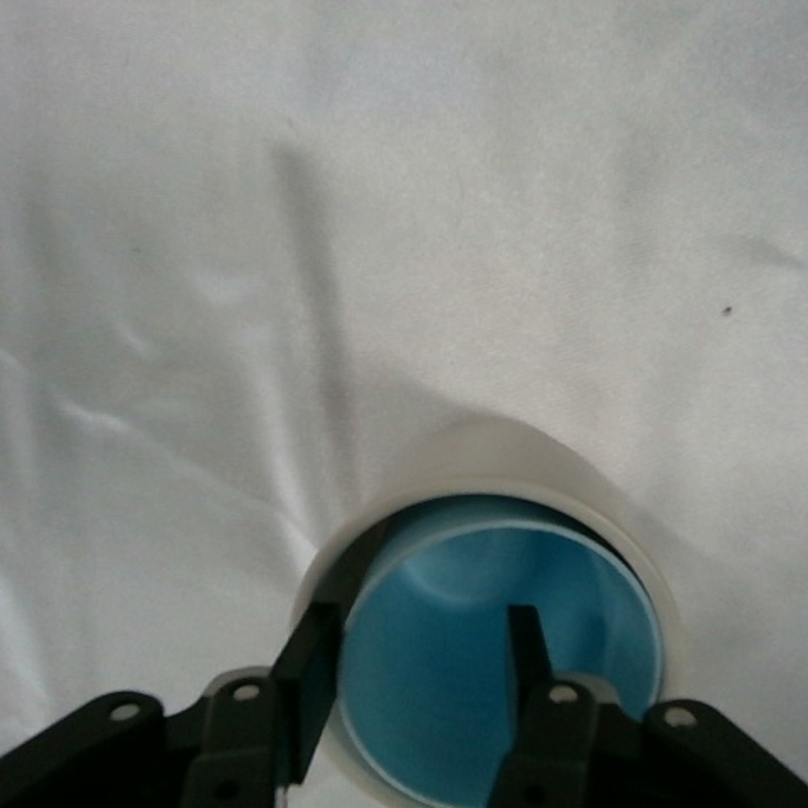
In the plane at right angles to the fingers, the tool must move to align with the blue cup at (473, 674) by one centimetre right and two centimetres down.
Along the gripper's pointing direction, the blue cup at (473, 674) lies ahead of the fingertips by three centimetres.
